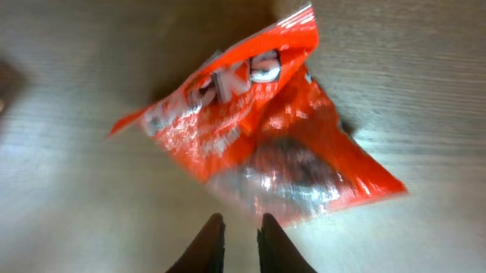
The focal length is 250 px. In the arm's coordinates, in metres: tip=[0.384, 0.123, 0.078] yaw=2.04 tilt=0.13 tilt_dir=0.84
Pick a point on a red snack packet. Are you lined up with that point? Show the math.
Red snack packet: pixel (245, 124)
Where the gripper would land: (236, 145)
Offset right in the picture: about 0.005 m
Offset up in the picture: about 0.012 m
Picture right, in the arm's axes = (cos(yaw), sin(yaw)) = (cos(2.04), sin(2.04)) = (-0.452, 0.892)
Picture up, in the arm's axes = (-sin(yaw), cos(yaw)) = (-0.892, -0.452)
Move = offset right * picture right + offset up * picture up = 0.005 * (-0.452, 0.892) + 0.012 * (-0.892, -0.452) = (-0.013, -0.001) m
New position = tip + move = (0.384, 0.123) + (-0.013, -0.001) = (0.371, 0.122) m
Distance to move = sqrt((-0.013)^2 + (-0.001)^2) = 0.013 m
Lined up (within 0.02 m)? 0.013 < 0.02, so yes
